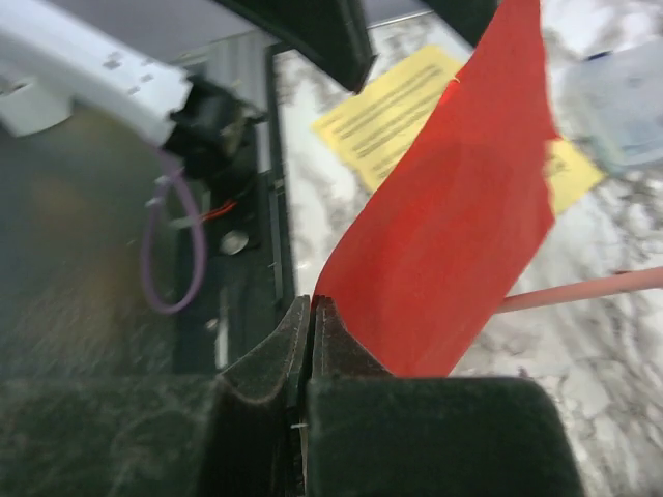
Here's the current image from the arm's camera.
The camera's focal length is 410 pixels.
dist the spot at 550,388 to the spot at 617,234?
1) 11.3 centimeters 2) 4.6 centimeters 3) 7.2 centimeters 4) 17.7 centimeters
4) 17.7 centimeters
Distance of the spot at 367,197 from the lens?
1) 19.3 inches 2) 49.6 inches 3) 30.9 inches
1) 19.3 inches
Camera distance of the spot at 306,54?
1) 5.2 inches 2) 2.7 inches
1) 5.2 inches
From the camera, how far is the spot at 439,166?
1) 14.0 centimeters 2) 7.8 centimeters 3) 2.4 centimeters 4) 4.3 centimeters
1) 14.0 centimeters
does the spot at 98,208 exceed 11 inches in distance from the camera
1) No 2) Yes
2) Yes
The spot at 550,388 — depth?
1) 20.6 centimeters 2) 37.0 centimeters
2) 37.0 centimeters
